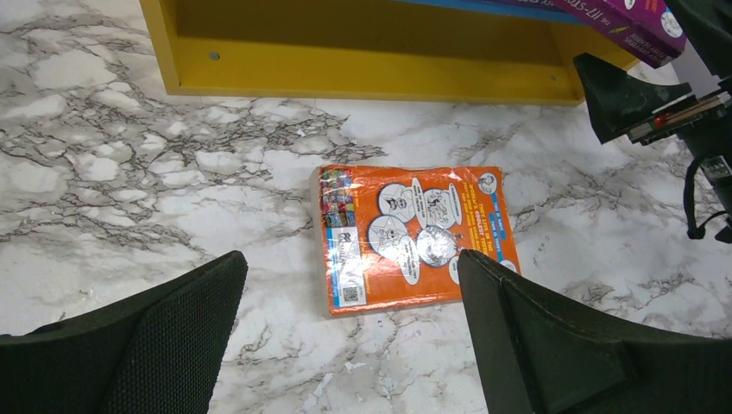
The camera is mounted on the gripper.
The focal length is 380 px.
### Work out how far left or right the orange book near (x=400, y=217) is from the claw.
A: 1.4 inches to the right B: 1.4 inches to the left
A

### Work out how far left or right the purple book near (x=636, y=21) is from the claw.
A: 8.6 inches to the right B: 8.6 inches to the left
A

### The orange book near (x=400, y=217): still ahead of the fingertips after they advance 10 inches in the direction they face?
A: Yes B: No
B

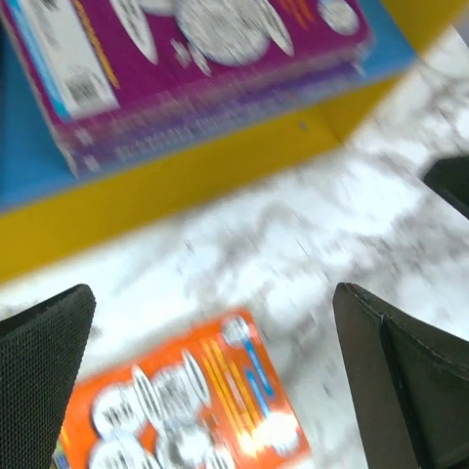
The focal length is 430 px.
### Work out how far left or right the purple book near (x=133, y=63) is from the claw.
A: 1.7 inches to the left B: 1.7 inches to the right
A

### Work out how far left or right the orange book near (x=188, y=409) is from the claw.
A: 1.1 inches to the right B: 1.1 inches to the left
B

### The purple book near (x=133, y=63): still ahead of the fingertips after they advance 2.7 inches in the direction they face?
A: No B: Yes
B

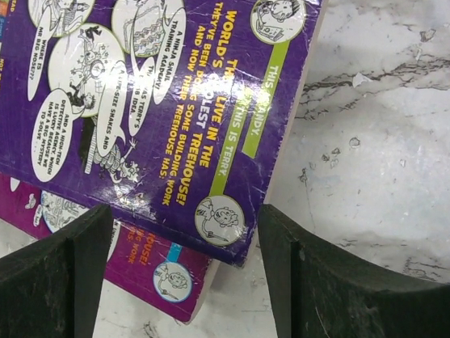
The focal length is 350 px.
### Work out how far left or right the purple book near (x=128, y=72) is from the claw.
A: 1.0 inches to the left B: 1.0 inches to the right
A

### The purple book near (x=128, y=72): still ahead of the fingertips after they advance 1 inch in the direction they face?
A: Yes B: No
A

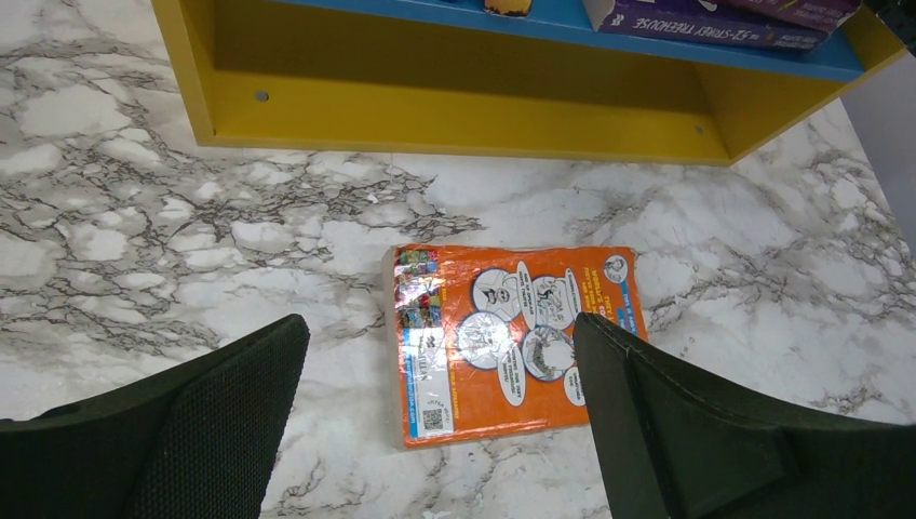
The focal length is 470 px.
### Work out how far left or right the purple book near (x=745, y=26) is from the claw.
A: 7.6 inches to the left B: 7.6 inches to the right
B

### The orange book near (x=485, y=305): still ahead of the fingertips after they advance 2 inches in the direction they face?
A: Yes B: No
A

